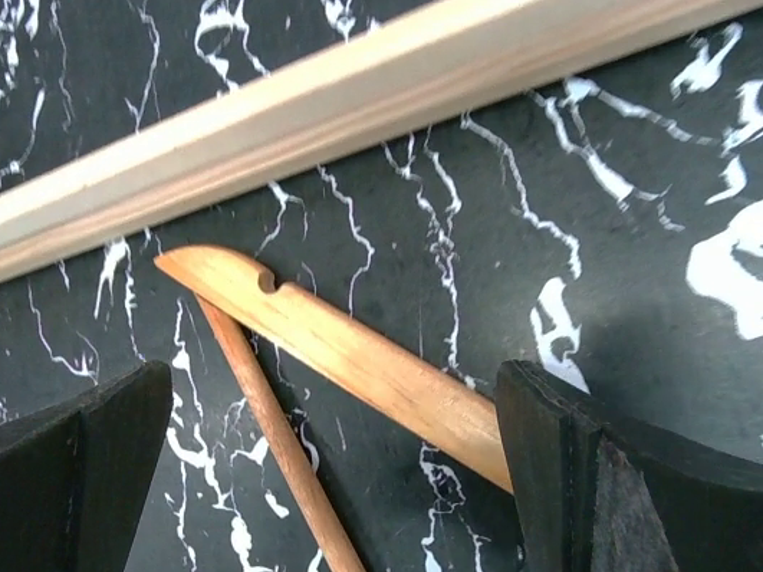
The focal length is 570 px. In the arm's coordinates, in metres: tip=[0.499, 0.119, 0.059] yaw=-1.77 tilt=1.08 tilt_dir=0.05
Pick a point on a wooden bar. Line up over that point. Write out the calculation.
Wooden bar: at (553, 17)
Where the gripper would land: (380, 373)
Gap right in the picture ≈ 0.059 m
Gap up in the picture ≈ 0.092 m
Picture right, in the arm's axes = (cos(yaw), sin(yaw)) = (cos(-1.77), sin(-1.77)) = (-0.198, -0.980)
Picture up, in the arm's axes = (-sin(yaw), cos(yaw)) = (0.980, -0.198)
Move = gap right × picture right + gap up × picture up = 0.059 × (-0.198, -0.980) + 0.092 × (0.980, -0.198) = (0.078, -0.076) m
New position = tip + move = (0.499, 0.119) + (0.078, -0.076) = (0.577, 0.043) m
Distance to move = √(0.078² + (-0.076)²) = 0.109 m
Lined up already (within 0.02 m)? 0.109 ≥ 0.02, so no
